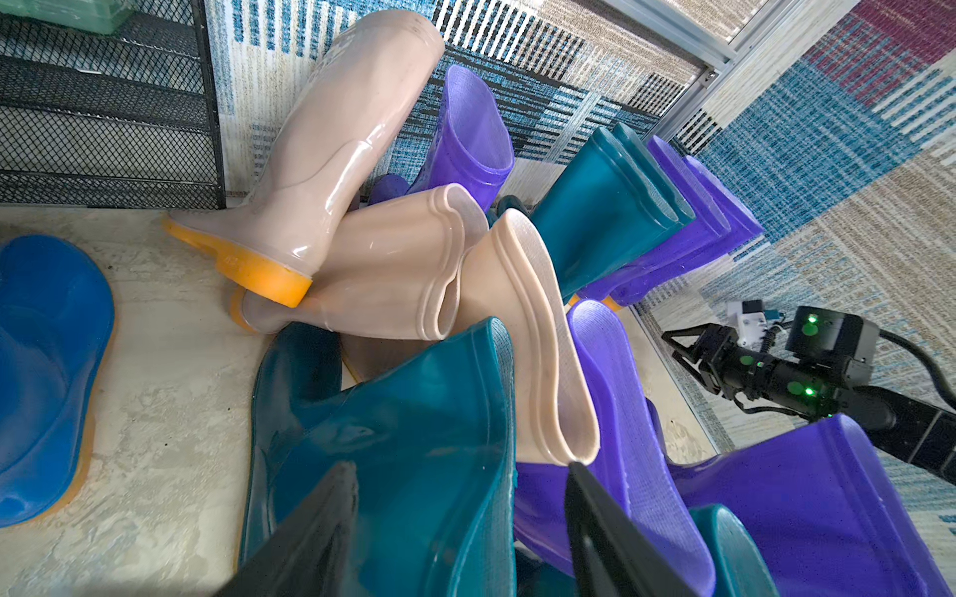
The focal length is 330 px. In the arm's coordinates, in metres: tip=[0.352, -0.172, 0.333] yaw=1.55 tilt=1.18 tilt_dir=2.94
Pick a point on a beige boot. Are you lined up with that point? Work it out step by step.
Beige boot: pixel (383, 291)
Going straight down, the gripper lands at: (327, 547)
Error right in the picture ≈ -0.015 m (measured parallel to the ground, though from here the point appears right of the landing spot)
Error up in the picture ≈ 0.150 m
Picture right, in the arm's axes = (cos(yaw), sin(yaw)) = (cos(1.55), sin(1.55)) = (0.021, 1.000)
Picture up, in the arm's axes = (-sin(yaw), cos(yaw)) = (-1.000, 0.021)
Move = error right * picture right + error up * picture up = -0.015 * (0.021, 1.000) + 0.150 * (-1.000, 0.021) = (-0.150, -0.012) m
New position = tip + move = (0.352, -0.172) + (-0.150, -0.012) = (0.202, -0.184) m
Length of the move = sqrt((-0.150)^2 + (-0.012)^2) = 0.150 m
Lined up (within 0.02 m)? 0.150 >= 0.02, so no
